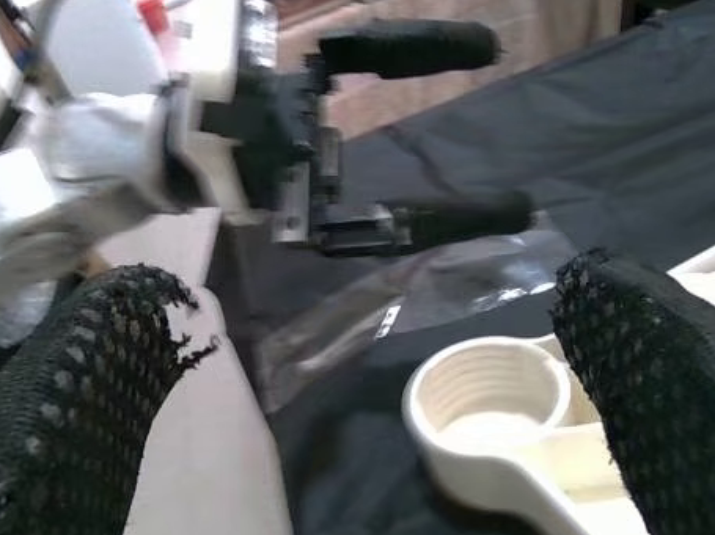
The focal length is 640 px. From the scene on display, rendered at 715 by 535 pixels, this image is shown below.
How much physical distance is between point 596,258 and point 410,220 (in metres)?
0.142

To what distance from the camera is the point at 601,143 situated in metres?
0.457

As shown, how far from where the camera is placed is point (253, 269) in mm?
480

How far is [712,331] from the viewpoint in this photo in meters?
0.073

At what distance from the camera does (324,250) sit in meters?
0.241

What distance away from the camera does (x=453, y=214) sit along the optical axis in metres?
0.241

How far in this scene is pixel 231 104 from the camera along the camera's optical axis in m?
0.209

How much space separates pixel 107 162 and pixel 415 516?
18.5cm

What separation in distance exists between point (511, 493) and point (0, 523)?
213 millimetres

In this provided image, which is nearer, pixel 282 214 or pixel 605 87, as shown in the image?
pixel 282 214

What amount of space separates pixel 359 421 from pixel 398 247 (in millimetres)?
115

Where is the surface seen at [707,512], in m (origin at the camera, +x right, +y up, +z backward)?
(0.037, -0.026, -0.069)

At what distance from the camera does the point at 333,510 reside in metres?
0.276

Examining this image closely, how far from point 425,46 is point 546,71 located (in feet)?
1.203

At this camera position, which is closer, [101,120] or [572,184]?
[101,120]

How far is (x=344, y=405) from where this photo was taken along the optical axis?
0.326 metres

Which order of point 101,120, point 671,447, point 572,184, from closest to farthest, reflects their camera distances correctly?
point 671,447 < point 101,120 < point 572,184

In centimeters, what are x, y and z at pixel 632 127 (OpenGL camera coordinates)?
(19.2, 9.8, -46.1)

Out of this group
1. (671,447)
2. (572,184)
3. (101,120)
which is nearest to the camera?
(671,447)

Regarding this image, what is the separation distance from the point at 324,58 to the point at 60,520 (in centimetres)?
23.0

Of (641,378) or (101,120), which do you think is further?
(101,120)

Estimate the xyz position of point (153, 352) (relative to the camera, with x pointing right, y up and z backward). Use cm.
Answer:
(-2.9, -1.2, -9.0)

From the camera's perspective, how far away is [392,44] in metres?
0.263
